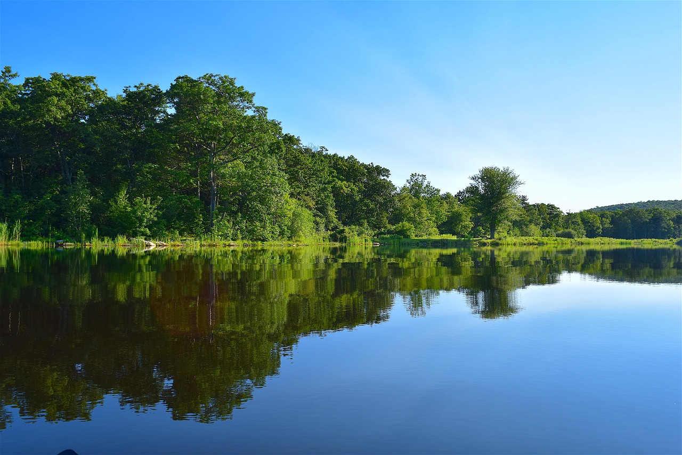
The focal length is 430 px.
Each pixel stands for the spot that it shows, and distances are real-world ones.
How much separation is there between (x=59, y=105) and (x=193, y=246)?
56.2ft

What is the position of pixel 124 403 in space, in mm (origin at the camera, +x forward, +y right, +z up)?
(3803, -1917, -1554)

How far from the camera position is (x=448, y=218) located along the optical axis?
74500 mm

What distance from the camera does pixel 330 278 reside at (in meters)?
13.4

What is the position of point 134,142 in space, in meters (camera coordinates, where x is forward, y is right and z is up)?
(40.47, -19.50, 8.00)

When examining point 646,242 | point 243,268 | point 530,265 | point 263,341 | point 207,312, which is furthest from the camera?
point 646,242

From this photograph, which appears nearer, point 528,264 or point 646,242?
point 528,264

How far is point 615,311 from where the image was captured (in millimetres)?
8344

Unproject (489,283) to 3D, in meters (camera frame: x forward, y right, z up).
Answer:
(12.77, 4.41, -1.67)

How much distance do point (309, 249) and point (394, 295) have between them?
2918cm

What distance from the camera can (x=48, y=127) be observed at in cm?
3825

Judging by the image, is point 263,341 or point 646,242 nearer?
point 263,341

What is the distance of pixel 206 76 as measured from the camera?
3866 cm

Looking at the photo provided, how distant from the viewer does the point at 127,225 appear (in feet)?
115

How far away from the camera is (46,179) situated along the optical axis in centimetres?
3878

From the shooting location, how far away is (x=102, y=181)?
4197cm

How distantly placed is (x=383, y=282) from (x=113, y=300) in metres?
7.05

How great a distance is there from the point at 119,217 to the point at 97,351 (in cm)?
3397

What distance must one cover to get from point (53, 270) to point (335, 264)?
10696mm

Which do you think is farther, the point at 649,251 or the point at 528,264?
the point at 649,251

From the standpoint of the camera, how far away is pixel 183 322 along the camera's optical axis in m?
6.84

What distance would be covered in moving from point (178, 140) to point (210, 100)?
4.87 m

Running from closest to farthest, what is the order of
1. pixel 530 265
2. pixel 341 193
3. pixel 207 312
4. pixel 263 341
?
pixel 263 341
pixel 207 312
pixel 530 265
pixel 341 193
